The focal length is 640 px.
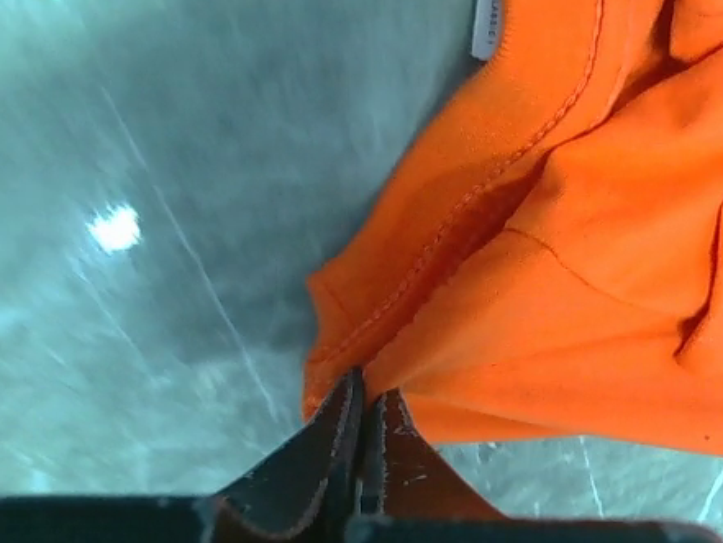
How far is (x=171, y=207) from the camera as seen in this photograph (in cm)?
13.9

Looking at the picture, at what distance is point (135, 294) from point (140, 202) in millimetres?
22

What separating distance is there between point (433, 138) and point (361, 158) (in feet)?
0.054

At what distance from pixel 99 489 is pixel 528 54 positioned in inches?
5.92

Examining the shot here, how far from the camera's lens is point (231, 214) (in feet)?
0.469

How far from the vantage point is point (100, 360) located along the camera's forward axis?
0.501 feet

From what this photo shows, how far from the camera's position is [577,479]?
21.3 centimetres

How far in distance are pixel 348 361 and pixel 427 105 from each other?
6.2 cm

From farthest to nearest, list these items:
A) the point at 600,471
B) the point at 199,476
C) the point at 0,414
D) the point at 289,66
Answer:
the point at 600,471 > the point at 199,476 > the point at 0,414 > the point at 289,66

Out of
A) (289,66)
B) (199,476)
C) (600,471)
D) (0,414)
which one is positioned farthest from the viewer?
(600,471)

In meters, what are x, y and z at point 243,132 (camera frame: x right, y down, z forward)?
(-0.024, -0.028, 0.136)

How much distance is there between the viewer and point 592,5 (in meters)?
0.127

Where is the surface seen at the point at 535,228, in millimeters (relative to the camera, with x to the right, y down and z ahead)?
(39, -9, 143)

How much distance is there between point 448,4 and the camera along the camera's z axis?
0.435 ft

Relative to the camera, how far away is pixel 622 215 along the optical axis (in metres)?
0.146

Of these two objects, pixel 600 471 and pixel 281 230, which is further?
pixel 600 471

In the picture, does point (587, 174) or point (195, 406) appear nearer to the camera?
point (587, 174)

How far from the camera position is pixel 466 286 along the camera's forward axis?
146 mm

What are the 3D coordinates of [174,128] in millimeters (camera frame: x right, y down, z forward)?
(-37, -28, 132)

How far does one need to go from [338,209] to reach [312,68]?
0.102 feet

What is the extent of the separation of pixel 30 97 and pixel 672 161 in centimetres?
13.5

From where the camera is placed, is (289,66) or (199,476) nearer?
(289,66)

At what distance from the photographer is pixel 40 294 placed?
14.2 cm
